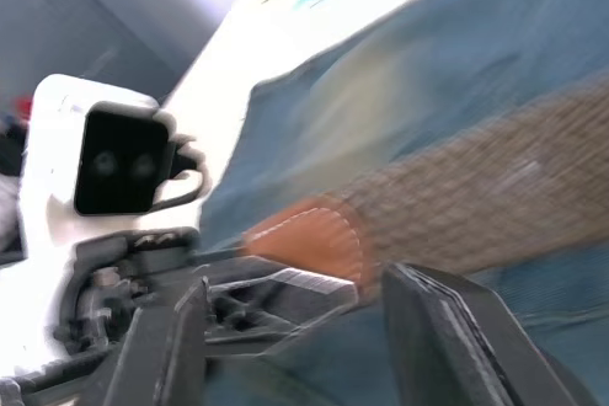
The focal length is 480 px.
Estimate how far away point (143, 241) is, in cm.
18.8
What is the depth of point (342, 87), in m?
0.384
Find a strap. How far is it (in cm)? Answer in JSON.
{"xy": [559, 174], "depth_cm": 12.6}
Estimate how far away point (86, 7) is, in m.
0.870
